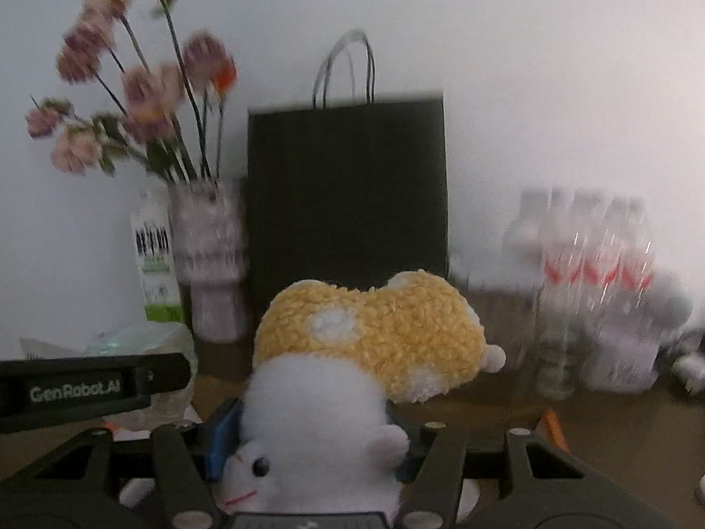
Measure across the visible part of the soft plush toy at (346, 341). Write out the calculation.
Physical span ~ 9.0 cm
Edges: (255, 350), (483, 330)
Apparent span = sqrt((483 - 255)**2 + (350 - 330)**2) = 229 px
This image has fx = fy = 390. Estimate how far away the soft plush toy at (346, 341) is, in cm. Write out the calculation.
Distance = focal length * physical span / apparent span = 390 * 9.0 / 229 = 15.3 cm
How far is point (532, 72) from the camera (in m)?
0.39
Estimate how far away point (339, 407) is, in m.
0.11
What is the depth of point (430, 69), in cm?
44.2
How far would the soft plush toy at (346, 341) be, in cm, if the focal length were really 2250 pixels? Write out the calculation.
Distance = focal length * physical span / apparent span = 2250 * 9.0 / 229 = 88.4 cm
